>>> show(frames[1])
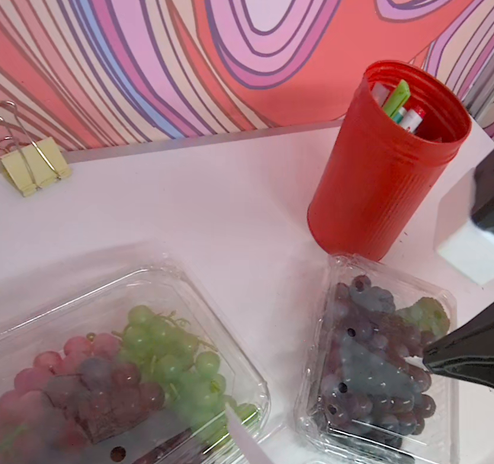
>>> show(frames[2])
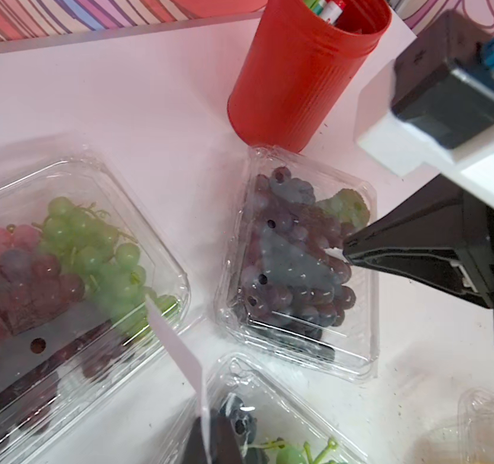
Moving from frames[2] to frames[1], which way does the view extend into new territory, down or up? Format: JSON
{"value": "up"}
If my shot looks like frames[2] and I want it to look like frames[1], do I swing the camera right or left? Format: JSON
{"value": "left"}
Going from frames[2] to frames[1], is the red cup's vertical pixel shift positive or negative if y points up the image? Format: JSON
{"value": "negative"}
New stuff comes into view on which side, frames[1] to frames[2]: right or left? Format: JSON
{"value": "right"}
